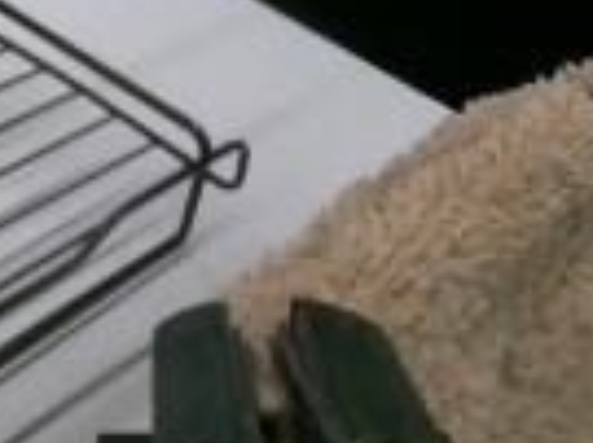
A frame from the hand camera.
**What distance is pixel (x=46, y=300) from the camera at? Use metres. A rough figure will do. Leave out the unit.**
0.29

**Is pixel (x=349, y=370) further back in the scene than pixel (x=577, y=94)?**
no

**Order pixel (x=590, y=313) and pixel (x=120, y=217) by distance to the camera: which is closest?**
pixel (x=590, y=313)

**For this image, is pixel (x=125, y=335) less than 0.1 m away from the camera?**
no

**Need depth of pixel (x=169, y=177) from the camera. Use metres. A rough figure will do. Leave out the unit.**
0.32

**Estimate, in the real 3D scene, the distance from pixel (x=120, y=217) to pixel (x=46, y=300). Use metres. A rough figure will do. Leave out the unit.**
0.04

**Distance of pixel (x=349, y=370) relative to pixel (x=577, y=94)? Use metres. A rough figure will do. Leave out the unit.**
0.09

